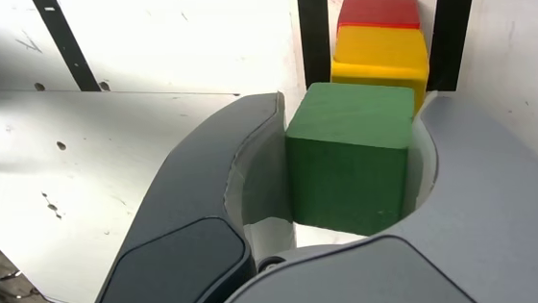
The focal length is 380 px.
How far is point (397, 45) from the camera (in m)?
0.165
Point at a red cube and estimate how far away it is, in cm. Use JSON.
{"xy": [378, 11], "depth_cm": 19.6}
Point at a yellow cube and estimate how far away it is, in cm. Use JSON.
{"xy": [380, 60], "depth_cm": 15.6}
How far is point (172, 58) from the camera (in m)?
0.268
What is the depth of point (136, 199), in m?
0.386
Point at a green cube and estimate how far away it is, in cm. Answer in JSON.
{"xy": [352, 155], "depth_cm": 11.3}
